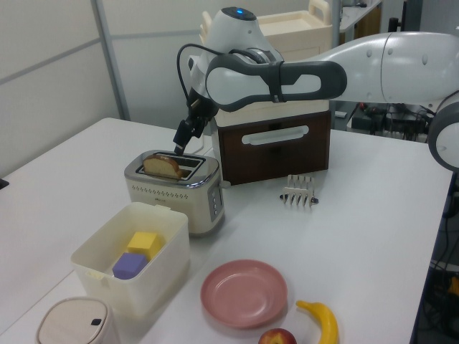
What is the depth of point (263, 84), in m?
0.731
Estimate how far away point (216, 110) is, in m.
0.962
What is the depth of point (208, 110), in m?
0.947
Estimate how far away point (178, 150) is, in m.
1.005
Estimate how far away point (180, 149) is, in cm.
100.1
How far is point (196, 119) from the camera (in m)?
0.962
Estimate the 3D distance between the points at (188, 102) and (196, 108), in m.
0.024
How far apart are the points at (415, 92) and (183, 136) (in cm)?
48.8
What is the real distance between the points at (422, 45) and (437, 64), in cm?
3.6
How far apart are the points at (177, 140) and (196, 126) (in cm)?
5.5
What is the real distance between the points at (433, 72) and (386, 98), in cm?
8.1
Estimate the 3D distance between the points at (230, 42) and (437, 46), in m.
0.365
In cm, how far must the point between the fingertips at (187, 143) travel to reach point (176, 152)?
5.6
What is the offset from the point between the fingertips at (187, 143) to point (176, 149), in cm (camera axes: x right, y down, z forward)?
-2.1, 1.7, -5.1
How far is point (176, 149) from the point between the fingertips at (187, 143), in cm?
5.8
